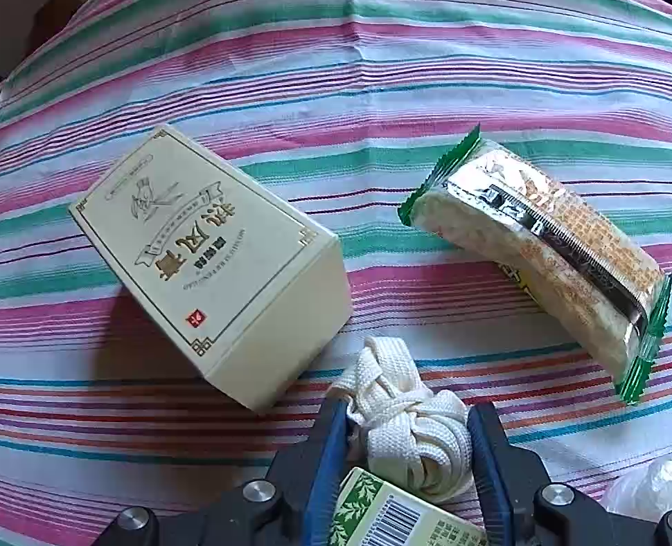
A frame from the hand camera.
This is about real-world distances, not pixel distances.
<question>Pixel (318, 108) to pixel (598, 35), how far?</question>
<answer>0.215 m</answer>
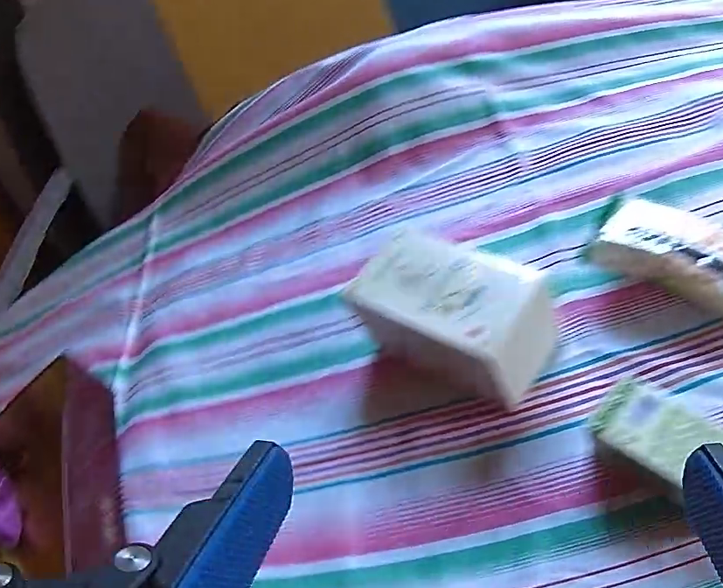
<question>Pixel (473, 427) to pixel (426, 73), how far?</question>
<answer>0.290 m</answer>
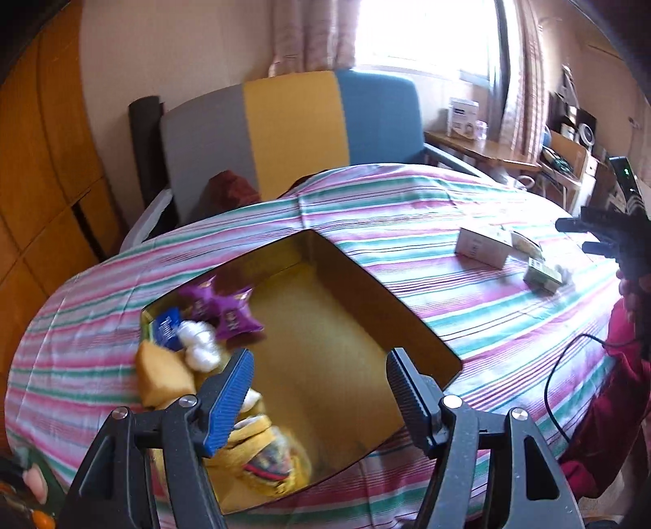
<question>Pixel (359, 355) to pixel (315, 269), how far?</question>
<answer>0.154 m</answer>
